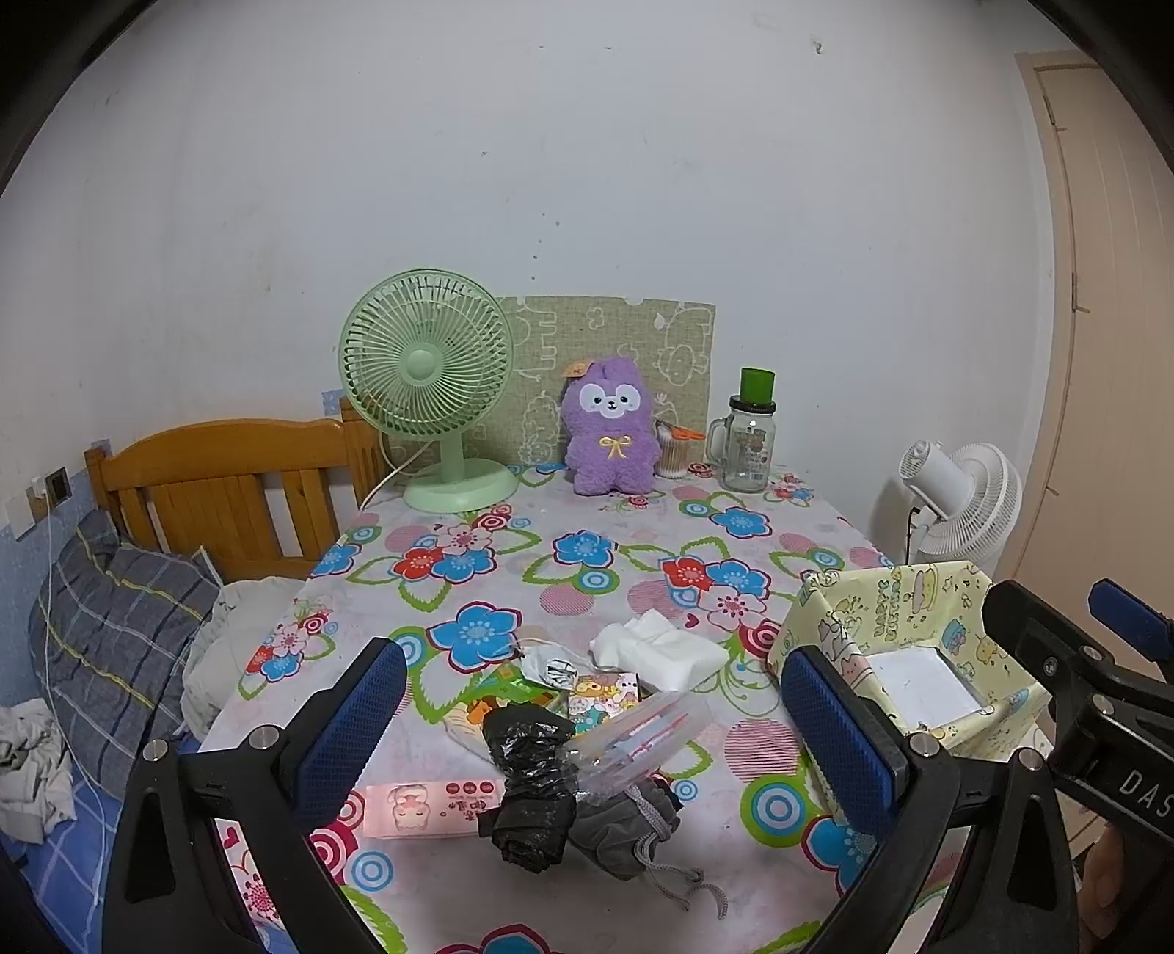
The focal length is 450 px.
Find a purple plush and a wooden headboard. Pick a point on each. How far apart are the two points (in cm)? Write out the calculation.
Purple plush: at (613, 448), depth ≈ 63.5 cm
Wooden headboard: at (218, 455), depth ≈ 66.2 cm
Difference in the image plane ≈ 77.0 cm
Depth difference = 66.2 - 63.5 = 2.7 cm
Total distance = √(difference in the image plane² + depth difference²) = √(77.0² + 2.7²) = 77.0 cm
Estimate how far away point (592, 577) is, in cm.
46.8
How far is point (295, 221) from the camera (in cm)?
53.2
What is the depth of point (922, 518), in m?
0.713
